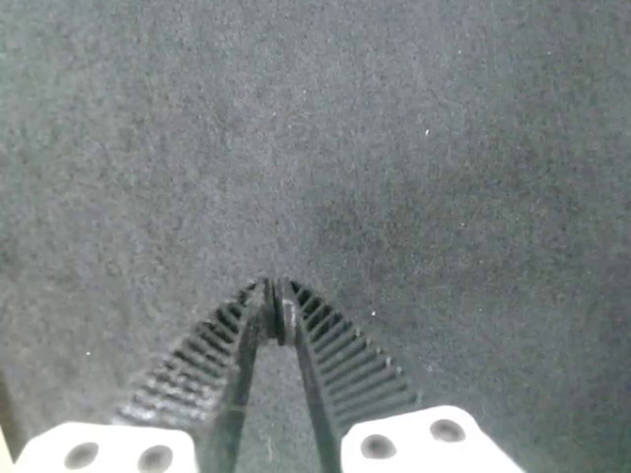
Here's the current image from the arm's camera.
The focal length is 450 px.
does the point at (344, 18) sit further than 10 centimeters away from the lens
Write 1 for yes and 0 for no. 1
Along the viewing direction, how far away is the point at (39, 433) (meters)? About 0.153 meters.
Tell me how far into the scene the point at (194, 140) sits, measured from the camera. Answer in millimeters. The camera is 149 millimeters from the point at (194, 140).
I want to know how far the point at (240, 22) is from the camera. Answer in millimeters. Roughly 147 millimeters from the viewpoint.
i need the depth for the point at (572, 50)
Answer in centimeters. It's 14.3 centimeters away.
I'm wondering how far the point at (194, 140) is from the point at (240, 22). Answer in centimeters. Best guess: 4.1 centimeters.
